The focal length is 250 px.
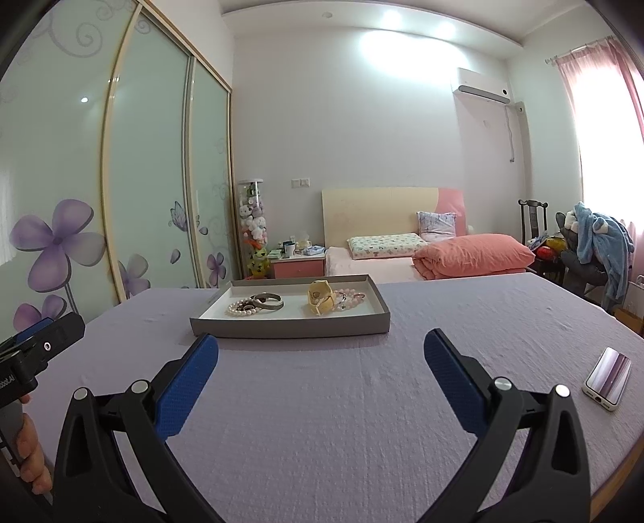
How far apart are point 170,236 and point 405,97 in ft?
8.291

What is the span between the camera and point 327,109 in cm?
216.3

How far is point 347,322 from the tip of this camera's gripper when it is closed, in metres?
0.237

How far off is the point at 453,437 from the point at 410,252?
6.164 ft

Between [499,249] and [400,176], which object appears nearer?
[499,249]

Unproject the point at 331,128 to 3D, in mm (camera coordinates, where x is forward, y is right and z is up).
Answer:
(2213, 91, 1309)

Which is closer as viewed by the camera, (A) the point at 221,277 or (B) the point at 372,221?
(A) the point at 221,277

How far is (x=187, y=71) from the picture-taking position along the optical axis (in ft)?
4.059

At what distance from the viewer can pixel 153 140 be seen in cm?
106.4

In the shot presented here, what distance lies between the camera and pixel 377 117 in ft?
7.132

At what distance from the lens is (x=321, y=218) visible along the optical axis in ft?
7.906

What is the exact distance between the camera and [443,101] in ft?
6.866

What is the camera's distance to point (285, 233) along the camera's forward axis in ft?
8.012

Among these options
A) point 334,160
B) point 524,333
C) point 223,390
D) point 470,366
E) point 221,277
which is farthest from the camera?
point 334,160

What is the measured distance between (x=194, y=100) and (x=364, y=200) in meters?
1.760

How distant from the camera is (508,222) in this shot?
237.0 cm

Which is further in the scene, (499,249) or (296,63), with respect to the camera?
(296,63)

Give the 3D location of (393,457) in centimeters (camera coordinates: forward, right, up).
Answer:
(15.5, 6.1, -16.6)

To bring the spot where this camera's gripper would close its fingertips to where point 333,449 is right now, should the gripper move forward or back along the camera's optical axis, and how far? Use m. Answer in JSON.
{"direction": "forward", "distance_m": 0.042}

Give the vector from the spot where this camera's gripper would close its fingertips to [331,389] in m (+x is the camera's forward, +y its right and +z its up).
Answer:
(0.125, 0.009, -0.108)

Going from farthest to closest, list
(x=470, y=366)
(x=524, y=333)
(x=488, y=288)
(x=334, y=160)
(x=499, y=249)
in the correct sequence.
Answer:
1. (x=334, y=160)
2. (x=499, y=249)
3. (x=488, y=288)
4. (x=524, y=333)
5. (x=470, y=366)

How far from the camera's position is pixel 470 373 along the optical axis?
68 millimetres

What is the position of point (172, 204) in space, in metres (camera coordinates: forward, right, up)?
(1.336, -0.941, 0.358)

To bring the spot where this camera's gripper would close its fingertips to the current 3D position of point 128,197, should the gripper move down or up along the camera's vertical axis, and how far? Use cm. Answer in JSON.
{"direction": "up", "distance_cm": 35.1}

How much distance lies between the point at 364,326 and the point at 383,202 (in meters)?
2.116

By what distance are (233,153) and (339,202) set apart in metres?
1.201

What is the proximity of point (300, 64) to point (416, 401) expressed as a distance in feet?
9.548
